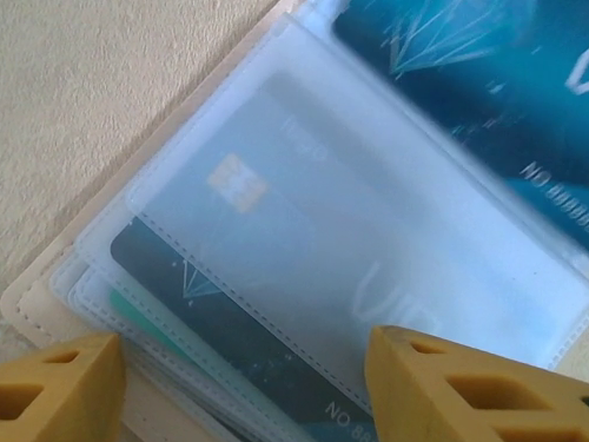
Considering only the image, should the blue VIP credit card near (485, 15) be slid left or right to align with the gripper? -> Left
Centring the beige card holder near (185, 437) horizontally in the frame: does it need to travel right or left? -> Right
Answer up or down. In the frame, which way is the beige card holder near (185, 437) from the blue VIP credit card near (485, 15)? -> Down
